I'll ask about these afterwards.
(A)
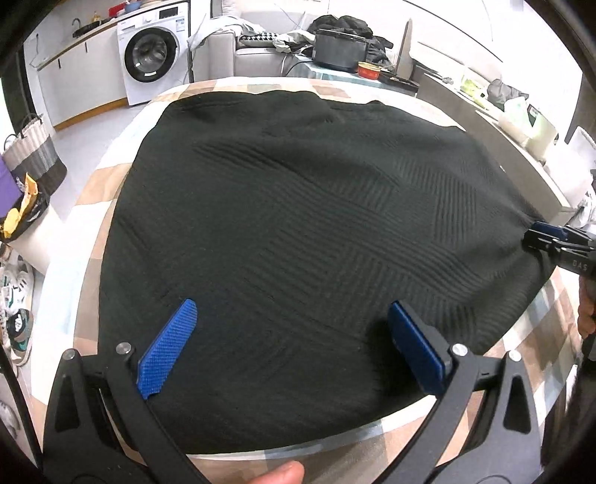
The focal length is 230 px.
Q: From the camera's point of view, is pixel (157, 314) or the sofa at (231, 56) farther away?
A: The sofa at (231, 56)
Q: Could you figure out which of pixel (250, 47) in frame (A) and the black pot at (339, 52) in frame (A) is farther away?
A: Pixel (250, 47) in frame (A)
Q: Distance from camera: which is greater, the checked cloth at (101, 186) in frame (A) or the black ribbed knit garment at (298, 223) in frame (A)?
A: The checked cloth
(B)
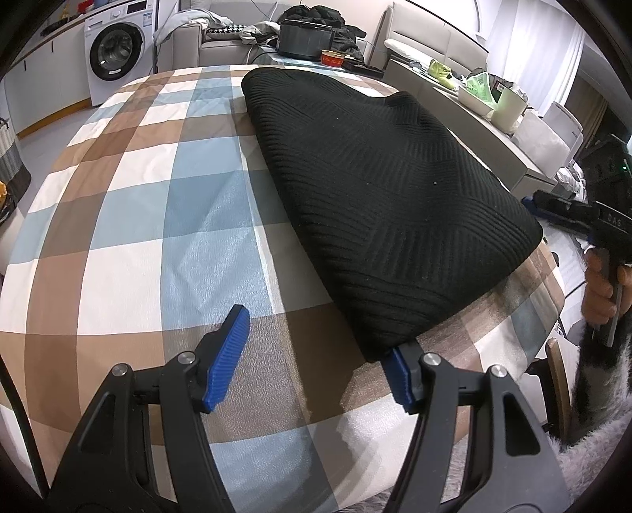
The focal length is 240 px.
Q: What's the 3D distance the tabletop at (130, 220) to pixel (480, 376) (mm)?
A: 244 mm
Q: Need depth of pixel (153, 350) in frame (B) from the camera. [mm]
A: 115 mm
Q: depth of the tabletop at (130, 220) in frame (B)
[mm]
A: 162 mm
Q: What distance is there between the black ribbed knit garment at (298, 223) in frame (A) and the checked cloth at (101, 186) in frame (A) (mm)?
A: 239 mm
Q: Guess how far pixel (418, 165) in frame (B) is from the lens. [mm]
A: 220 mm
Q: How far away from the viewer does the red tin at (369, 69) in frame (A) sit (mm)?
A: 897 mm
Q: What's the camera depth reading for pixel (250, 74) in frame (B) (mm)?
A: 287 mm
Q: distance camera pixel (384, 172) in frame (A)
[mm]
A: 202 mm
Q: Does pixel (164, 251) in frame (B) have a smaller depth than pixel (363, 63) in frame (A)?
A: Yes
